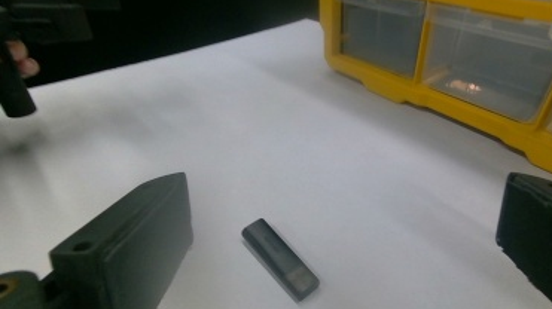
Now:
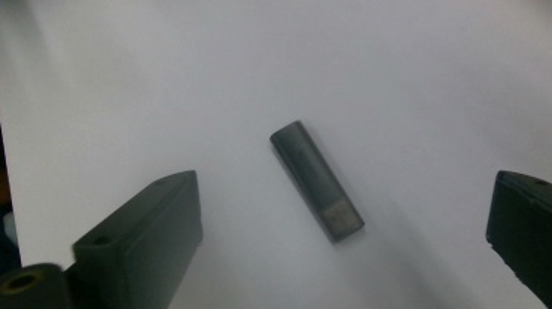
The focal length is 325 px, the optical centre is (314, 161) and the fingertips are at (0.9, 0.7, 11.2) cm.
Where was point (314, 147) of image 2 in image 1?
[276, 235]
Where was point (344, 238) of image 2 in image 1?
[306, 296]
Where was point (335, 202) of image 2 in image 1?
[295, 269]
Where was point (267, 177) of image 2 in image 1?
[240, 262]
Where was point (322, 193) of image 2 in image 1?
[284, 264]
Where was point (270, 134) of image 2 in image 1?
[241, 230]
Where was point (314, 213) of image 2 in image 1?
[279, 282]
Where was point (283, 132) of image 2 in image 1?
[251, 226]
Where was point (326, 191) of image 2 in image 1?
[287, 262]
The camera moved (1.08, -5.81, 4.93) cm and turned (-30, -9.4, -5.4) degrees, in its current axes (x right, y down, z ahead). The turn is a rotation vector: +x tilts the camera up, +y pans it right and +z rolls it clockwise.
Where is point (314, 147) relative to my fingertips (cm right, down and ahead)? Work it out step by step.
In image 1: (276, 235)
Lens distortion: small
Corrected for the turn = (276, 235) rotated by (30, 9.4, 5.4) degrees = (332, 59)
Shift in y = 59 − 147 = -88 px
Pixels from centre = 59 − 161 = -102 px
Depth = (focal length × move down − pixels from centre × move ahead) ÷ shift = (325 × (-5.81) − (-102) × 4.93) ÷ (-88) = (-1888.25 − (-502.86)) ÷ (-88) = -1385.39 ÷ (-88) = 15.7 cm
Right of the camera = (x − centre x) × depth ÷ focal length = (314 − 314) × 15.7 ÷ 325 = 0.0 cm
Down from the camera = (y − centre y) × depth ÷ focal length = (147 − 161) × 15.7 ÷ 325 = -0.7 cm
From the fingertips = (right, down, depth) − fingertips = (0.0, -0.7, 15.7) − (0.9, 0.7, 11.2) = (-0.9, -1.4, 4.5) cm
Between the fingers? no
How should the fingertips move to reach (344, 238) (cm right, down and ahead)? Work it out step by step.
In image 1: (306, 296)
Lens distortion: small
Corrected for the turn = (306, 296) rotated by (30, 9.4, 5.4) degrees = (355, 120)
Shift in y = 120 − 238 = -118 px
Pixels from centre = 120 − 161 = -41 px
Depth = (focal length × move down − pixels from centre × move ahead) ÷ shift = (325 × (-5.81) − (-41) × 4.93) ÷ (-118) = (-1888.25 − (-202.13)) ÷ (-118) = -1686.12 ÷ (-118) = 14.3 cm
Right of the camera = (x − centre x) × depth ÷ focal length = (344 − 314) × 14.3 ÷ 325 = 1.3 cm
Down from the camera = (y − centre y) × depth ÷ focal length = (238 − 161) × 14.3 ÷ 325 = 3.4 cm
From the fingertips = (right, down, depth) − fingertips = (1.3, 3.4, 14.3) − (0.9, 0.7, 11.2) = (0.4, 2.7, 3.1) cm
Between the fingers? no
